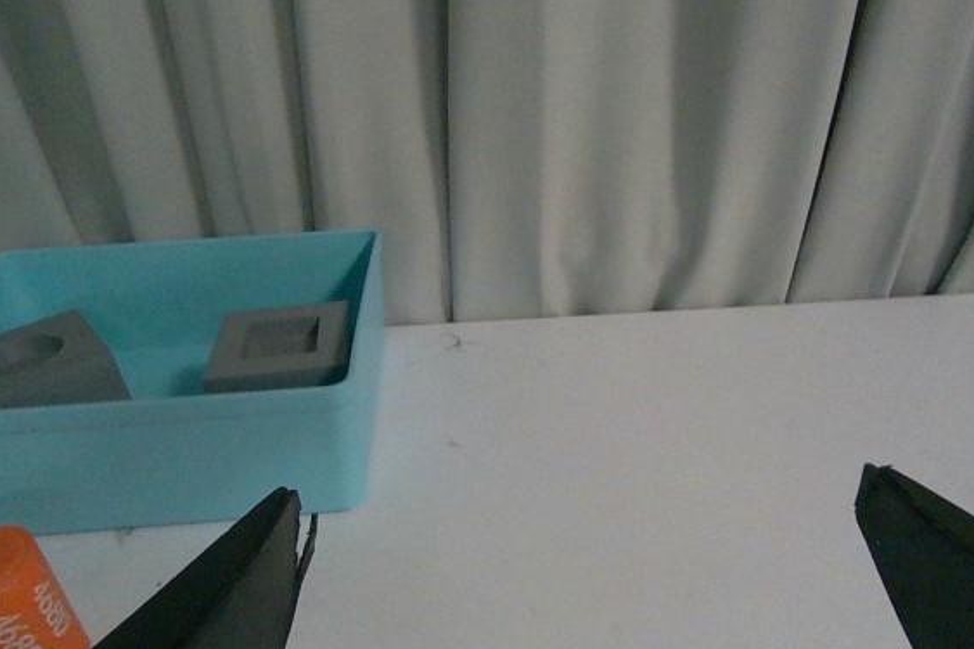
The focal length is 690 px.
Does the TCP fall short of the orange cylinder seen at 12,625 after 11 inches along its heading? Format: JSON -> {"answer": false}
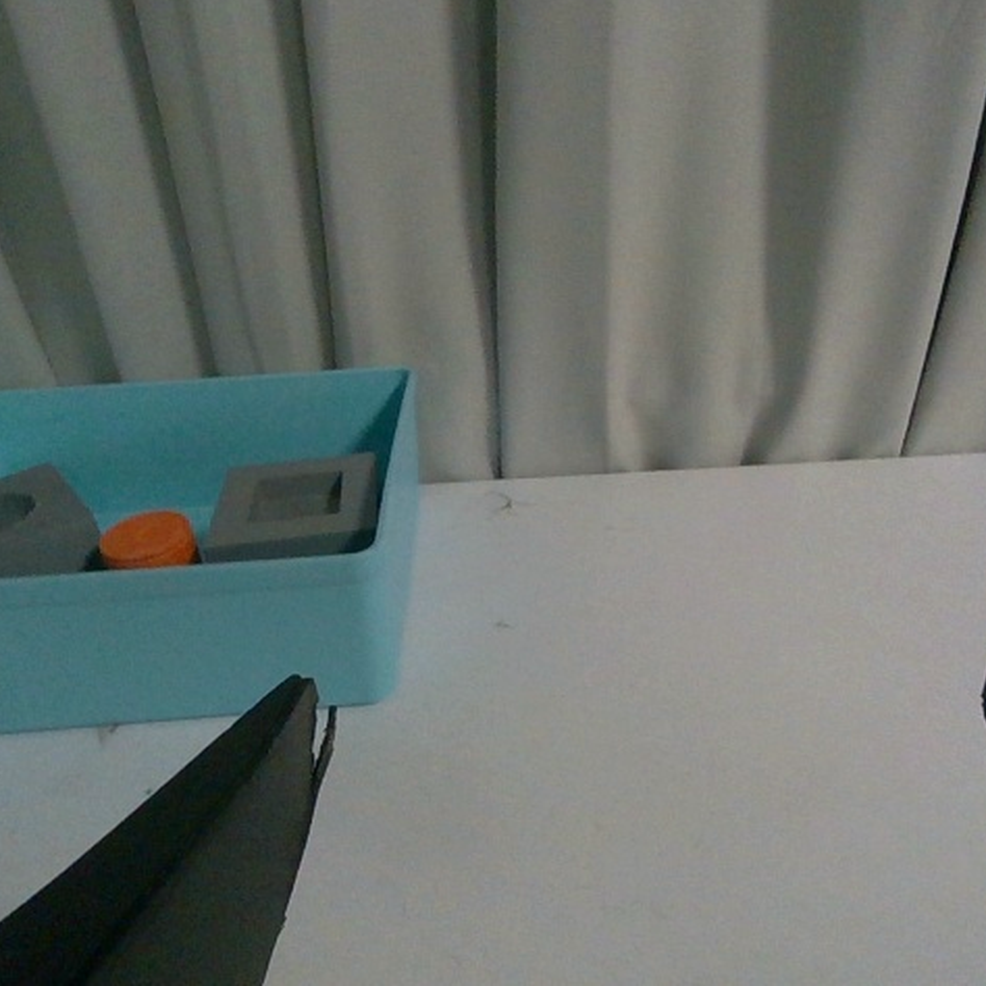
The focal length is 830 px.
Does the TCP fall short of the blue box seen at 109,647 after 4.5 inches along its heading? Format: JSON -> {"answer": true}
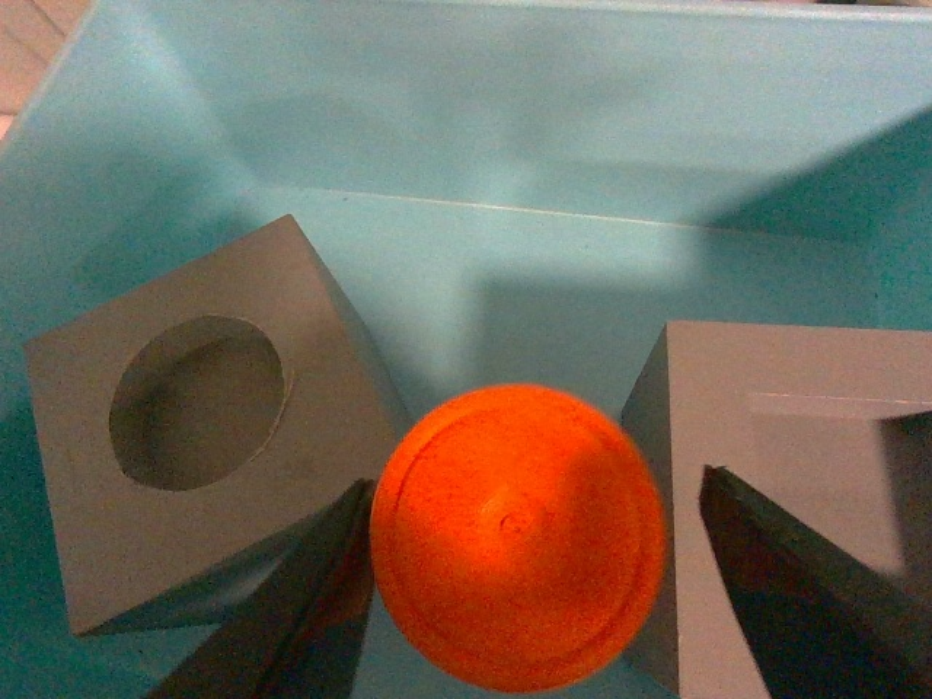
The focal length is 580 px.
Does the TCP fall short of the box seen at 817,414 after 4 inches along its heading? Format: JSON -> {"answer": false}
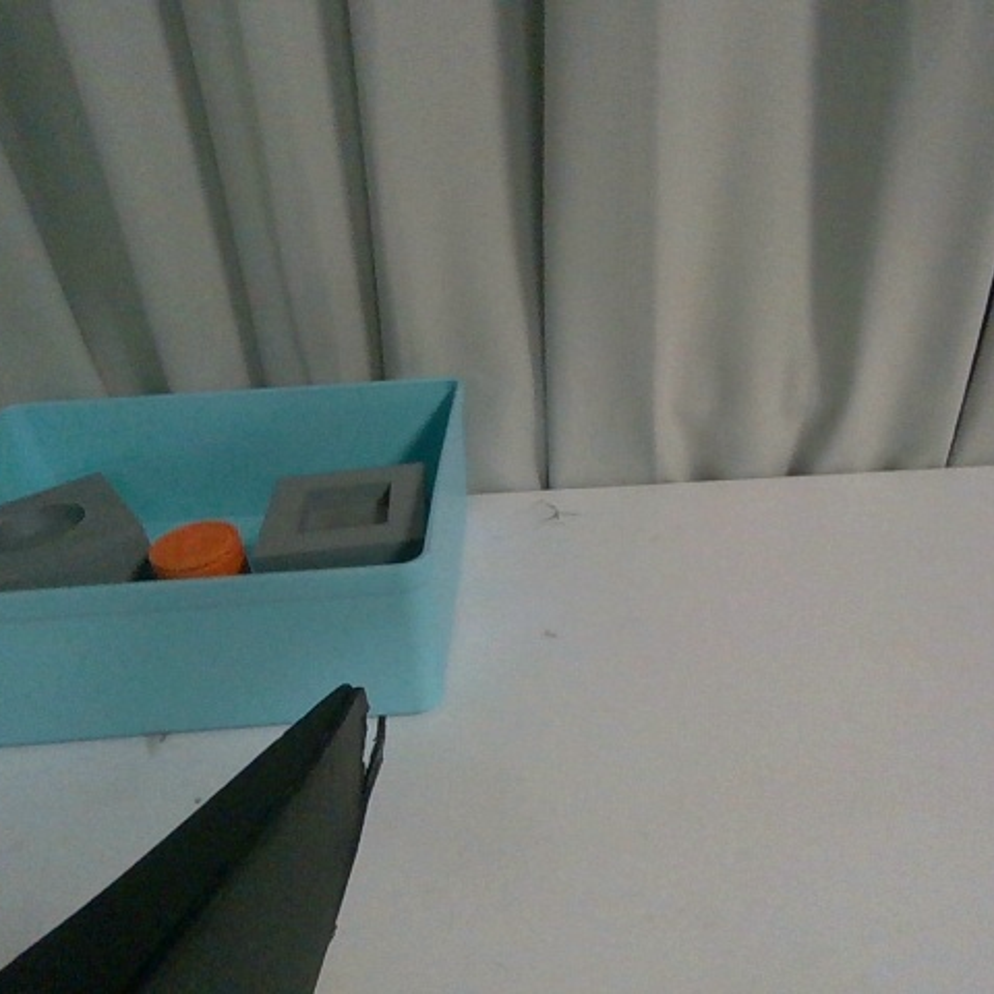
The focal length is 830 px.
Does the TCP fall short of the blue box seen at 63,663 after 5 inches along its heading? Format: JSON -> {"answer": true}
